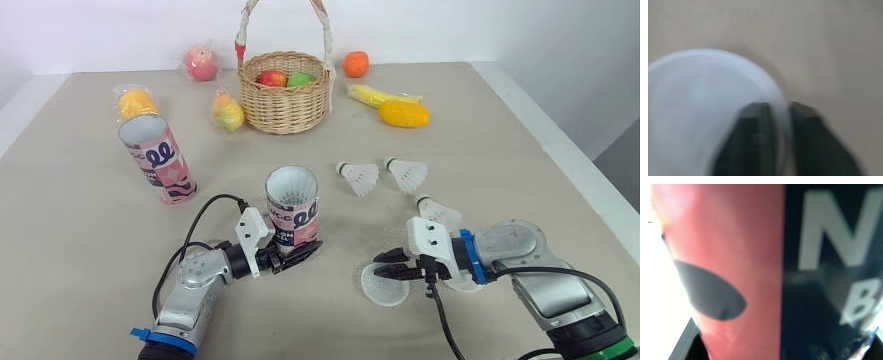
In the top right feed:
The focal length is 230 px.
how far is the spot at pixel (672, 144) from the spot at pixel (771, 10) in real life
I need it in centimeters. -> 8.5 cm
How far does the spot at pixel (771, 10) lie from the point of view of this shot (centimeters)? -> 12.8 cm
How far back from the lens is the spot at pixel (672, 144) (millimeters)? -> 91 mm
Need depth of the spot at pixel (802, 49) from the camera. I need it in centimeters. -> 12.1 cm
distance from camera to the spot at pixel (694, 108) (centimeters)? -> 9.6 cm
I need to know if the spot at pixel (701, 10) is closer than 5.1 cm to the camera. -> no
